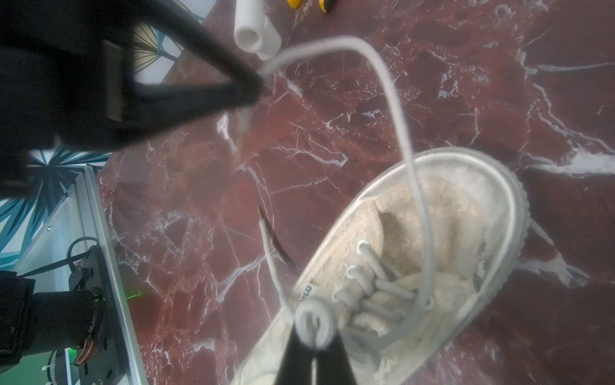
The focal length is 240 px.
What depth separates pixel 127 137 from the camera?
4.05 inches

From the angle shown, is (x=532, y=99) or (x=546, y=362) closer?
(x=546, y=362)

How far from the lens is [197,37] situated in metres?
0.100

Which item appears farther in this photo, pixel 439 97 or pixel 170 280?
pixel 170 280

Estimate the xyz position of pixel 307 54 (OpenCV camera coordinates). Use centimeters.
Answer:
(0.0, -15.6, 28.3)

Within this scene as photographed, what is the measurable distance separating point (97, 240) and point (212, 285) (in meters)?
0.273

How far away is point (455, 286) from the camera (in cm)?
12.1

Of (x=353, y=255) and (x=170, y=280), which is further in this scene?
(x=170, y=280)

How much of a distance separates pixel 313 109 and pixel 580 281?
23.5cm

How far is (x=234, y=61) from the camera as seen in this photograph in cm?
11.9

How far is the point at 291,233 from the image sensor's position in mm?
229

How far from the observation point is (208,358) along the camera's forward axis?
9.31 inches

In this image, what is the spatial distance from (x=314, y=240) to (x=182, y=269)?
0.177 m

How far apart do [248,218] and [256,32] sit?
0.197 m

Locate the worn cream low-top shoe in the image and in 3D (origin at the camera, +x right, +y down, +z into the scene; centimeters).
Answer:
(450,200), at (8.0, 0.4, 13.1)

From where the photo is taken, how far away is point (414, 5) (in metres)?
0.231

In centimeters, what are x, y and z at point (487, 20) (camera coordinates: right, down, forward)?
(15.2, -13.5, 19.4)

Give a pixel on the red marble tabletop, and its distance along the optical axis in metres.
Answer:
[527, 109], 0.165 metres

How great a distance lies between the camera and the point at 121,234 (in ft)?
1.211
